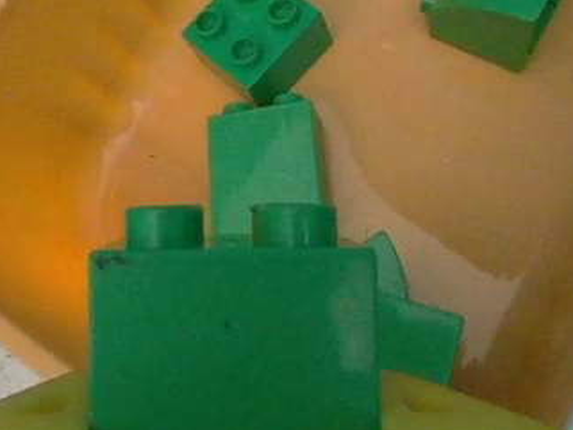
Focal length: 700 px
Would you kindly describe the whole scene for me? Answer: Several green toy bricks lie on a smooth orange surface that looks like the inside of a tray or bin. A green brick with two visible studs is close to the camera, with yellow gripper fingers on either side of it. More green pieces are scattered behind it.
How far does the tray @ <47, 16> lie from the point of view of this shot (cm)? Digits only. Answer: 18.6
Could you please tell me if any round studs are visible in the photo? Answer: Yes, round studs are visible on some of the pieces.
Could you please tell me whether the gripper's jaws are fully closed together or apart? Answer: Apart, with a brick between them
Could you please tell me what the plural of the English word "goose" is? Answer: Geese
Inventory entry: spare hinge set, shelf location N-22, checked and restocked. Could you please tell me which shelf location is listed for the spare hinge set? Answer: N-22
